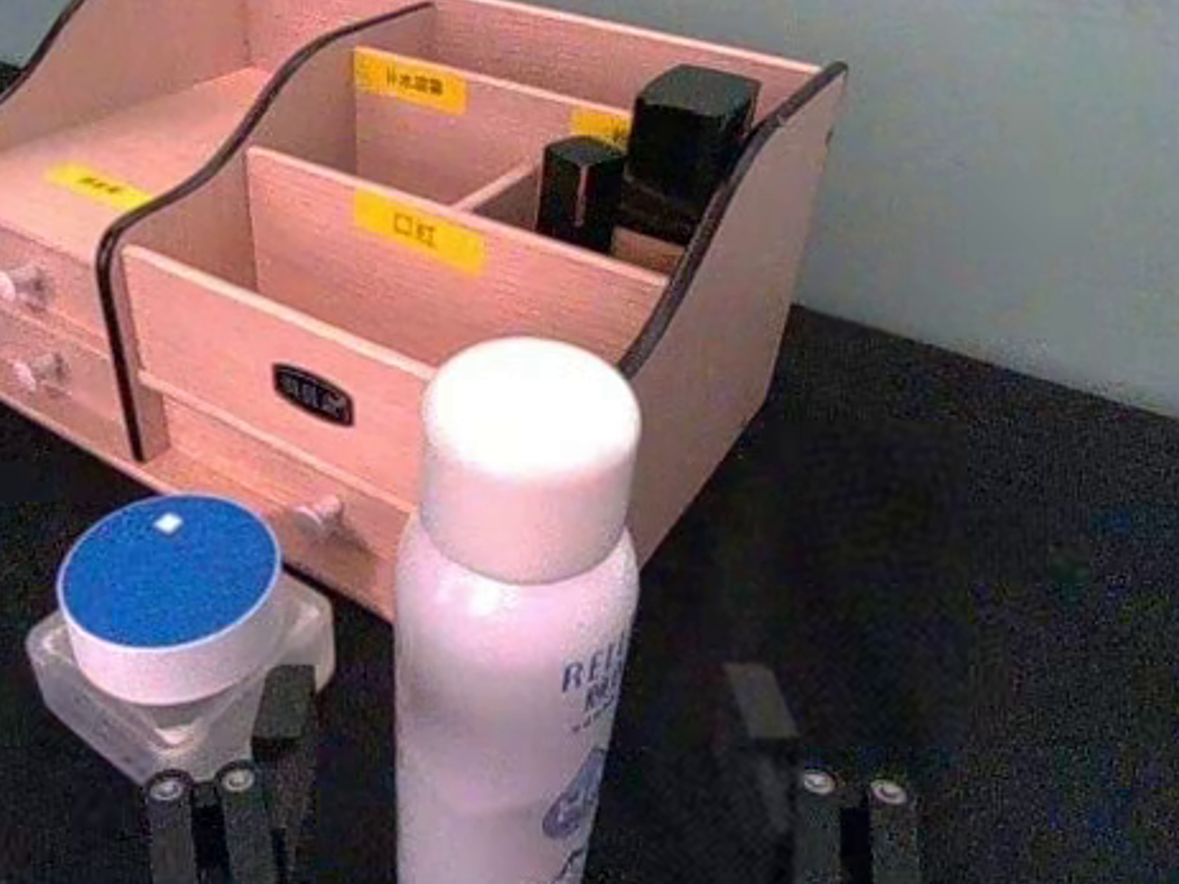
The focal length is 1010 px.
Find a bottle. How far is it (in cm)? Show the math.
Location: (515, 602)
Opposite edges: (395, 624), (629, 627)
Span in pixels = √((629 - 395)² + (627 - 624)²) = 234 px
Actual span ≈ 4.0 cm
Depth = focal length · actual span / span in pixels = 1010 · 4.0 / 234 = 17.3 cm
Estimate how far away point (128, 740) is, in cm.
24.1
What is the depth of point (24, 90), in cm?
38.4
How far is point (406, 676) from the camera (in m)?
0.183
